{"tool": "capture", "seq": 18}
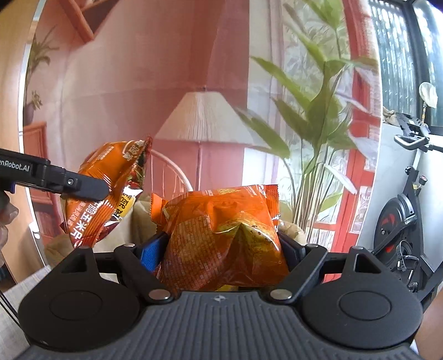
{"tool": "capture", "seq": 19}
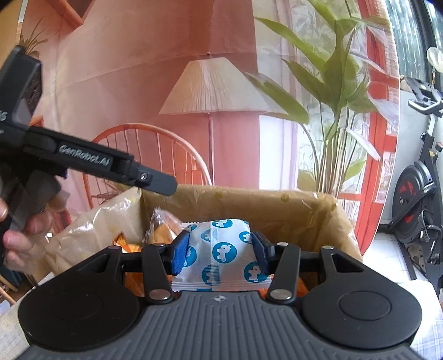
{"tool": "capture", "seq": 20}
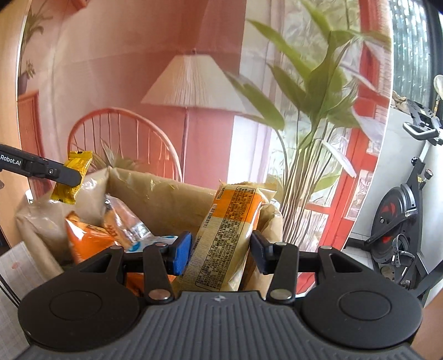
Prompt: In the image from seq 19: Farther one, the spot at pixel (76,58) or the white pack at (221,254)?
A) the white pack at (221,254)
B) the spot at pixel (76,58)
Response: B

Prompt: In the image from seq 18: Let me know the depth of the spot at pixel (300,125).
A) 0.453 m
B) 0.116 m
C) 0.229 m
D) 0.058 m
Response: A

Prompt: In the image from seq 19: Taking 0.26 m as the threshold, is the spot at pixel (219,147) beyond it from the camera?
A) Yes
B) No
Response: A

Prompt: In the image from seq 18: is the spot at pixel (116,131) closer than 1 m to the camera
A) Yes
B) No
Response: A

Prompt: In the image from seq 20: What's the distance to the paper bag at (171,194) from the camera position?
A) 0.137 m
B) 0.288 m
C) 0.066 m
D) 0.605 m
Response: B

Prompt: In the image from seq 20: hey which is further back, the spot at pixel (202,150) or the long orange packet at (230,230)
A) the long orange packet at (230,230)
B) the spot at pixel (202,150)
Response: B

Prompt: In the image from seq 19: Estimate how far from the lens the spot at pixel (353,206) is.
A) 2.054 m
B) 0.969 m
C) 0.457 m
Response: C

